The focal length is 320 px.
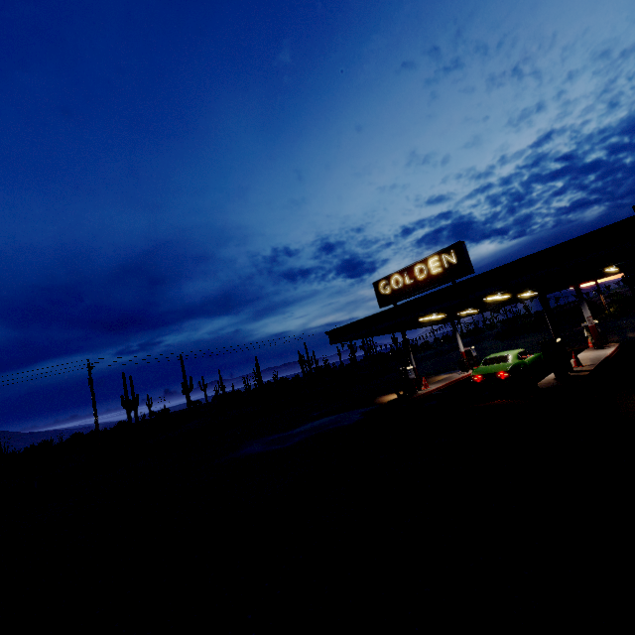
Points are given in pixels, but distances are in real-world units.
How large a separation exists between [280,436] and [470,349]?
599 inches

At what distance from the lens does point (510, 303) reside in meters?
23.2

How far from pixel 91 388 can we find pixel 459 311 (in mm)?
31977

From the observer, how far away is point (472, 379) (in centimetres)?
1454

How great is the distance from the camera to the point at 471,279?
39.7 ft

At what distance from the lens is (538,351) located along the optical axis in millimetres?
25000

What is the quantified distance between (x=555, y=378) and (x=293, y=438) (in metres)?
11.3

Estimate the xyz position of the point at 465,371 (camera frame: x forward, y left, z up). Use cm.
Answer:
(2191, -1023, -373)

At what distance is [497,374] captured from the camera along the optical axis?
45.0 feet

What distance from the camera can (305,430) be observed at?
16.1m

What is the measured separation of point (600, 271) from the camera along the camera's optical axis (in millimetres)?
17484

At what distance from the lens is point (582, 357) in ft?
52.9

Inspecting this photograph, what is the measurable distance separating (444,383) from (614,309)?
30804 mm

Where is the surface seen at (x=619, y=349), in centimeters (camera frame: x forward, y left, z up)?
(1700, -1618, -173)

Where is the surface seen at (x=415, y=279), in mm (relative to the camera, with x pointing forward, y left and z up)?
(16297, -5016, 1961)

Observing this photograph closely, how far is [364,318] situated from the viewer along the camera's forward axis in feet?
53.5
